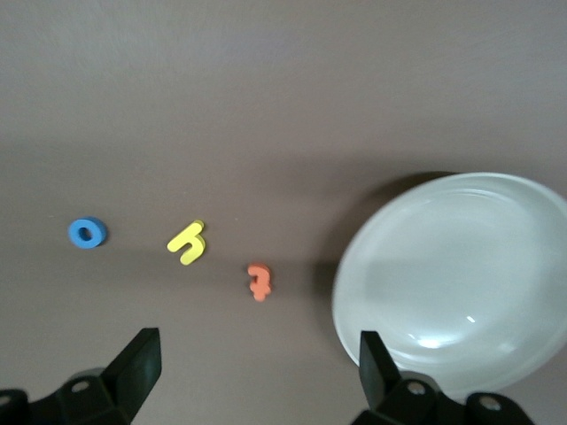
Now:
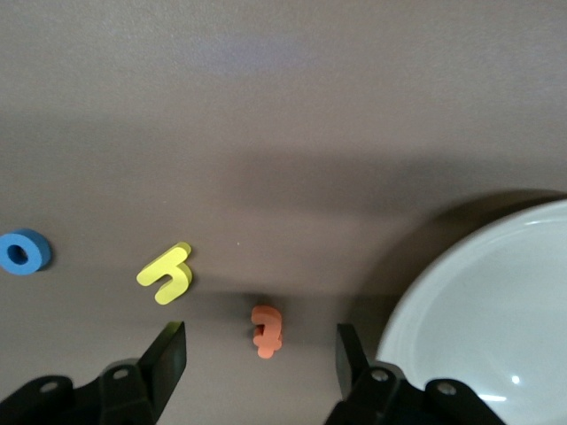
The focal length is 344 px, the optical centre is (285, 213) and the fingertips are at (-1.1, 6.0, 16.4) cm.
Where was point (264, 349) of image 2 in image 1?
[258, 294]
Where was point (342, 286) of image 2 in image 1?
[309, 247]
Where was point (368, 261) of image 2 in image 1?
[326, 228]
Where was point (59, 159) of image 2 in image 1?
[111, 167]
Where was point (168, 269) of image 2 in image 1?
[189, 239]
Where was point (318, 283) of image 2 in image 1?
[293, 246]
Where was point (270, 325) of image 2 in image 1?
[262, 275]
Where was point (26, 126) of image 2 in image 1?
[88, 146]
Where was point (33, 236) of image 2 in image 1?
[95, 221]
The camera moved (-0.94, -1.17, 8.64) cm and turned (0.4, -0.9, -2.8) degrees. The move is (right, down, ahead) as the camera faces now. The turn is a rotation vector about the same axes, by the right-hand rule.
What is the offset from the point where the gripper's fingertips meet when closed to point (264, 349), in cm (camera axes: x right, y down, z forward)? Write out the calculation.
Match in image 1: (258, 294)
Lens distortion: small
With the camera's turn undone = (258, 294) rotated by (-0.4, 0.9, 2.8) degrees = (259, 295)
Disparity in y = 295 - 349 = -54 px
Pixels from centre = 295 - 213 = 82 px
Depth = (focal length · move down - pixels from centre · move ahead) / disparity = (344 · (-1.17) - 82 · 8.64) / (-54) = (-402.48 - 708.48) / (-54) = -1110.96 / (-54) = 20.6 cm
Right of the camera = (x - centre x) · depth / focal length = (264 - 285) · 20.6 / 344 = -1.3 cm
Down from the camera = (y - centre y) · depth / focal length = (349 - 213) · 20.6 / 344 = 8.1 cm
Offset = (right, down, depth) - fingertips = (-1.3, 8.1, 20.6) - (-1.1, 6.0, 16.4) = (-0.2, 2.1, 4.2) cm
Between the fingers? no
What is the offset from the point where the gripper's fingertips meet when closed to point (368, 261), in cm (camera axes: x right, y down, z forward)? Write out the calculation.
Match in image 1: (326, 228)
Lens distortion: small
With the camera's turn undone = (326, 228) rotated by (-0.4, 0.9, 2.8) degrees = (331, 233)
Disparity in x = 331 - 368 = -37 px
Pixels from centre = 331 - 285 = 46 px
Depth = (focal length · move right - pixels from centre · move ahead) / disparity = (344 · (-0.94) - 46 · 8.64) / (-37) = (-323.36 - 397.44) / (-37) = -720.8 / (-37) = 19.5 cm
Right of the camera = (x - centre x) · depth / focal length = (368 - 285) · 19.5 / 344 = 4.7 cm
Down from the camera = (y - centre y) · depth / focal length = (261 - 213) · 19.5 / 344 = 2.7 cm
Offset = (right, down, depth) - fingertips = (4.7, 2.7, 19.5) - (-1.1, 6.0, 16.4) = (5.8, -3.3, 3.1) cm
Between the fingers? no
